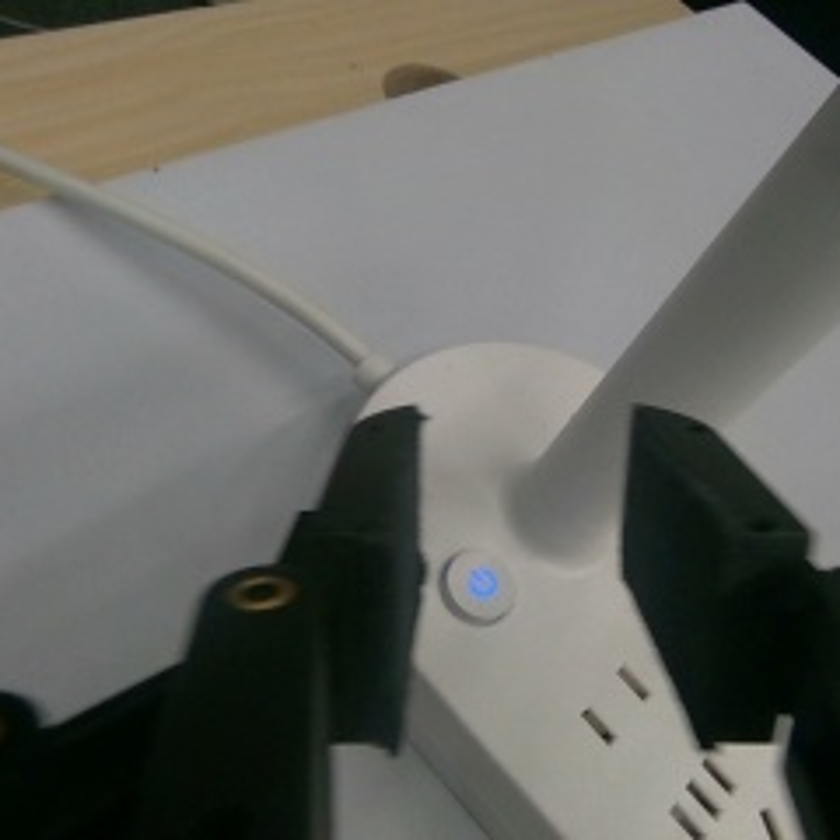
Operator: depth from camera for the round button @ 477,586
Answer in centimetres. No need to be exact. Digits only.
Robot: 16
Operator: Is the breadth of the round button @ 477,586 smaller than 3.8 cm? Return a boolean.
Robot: true
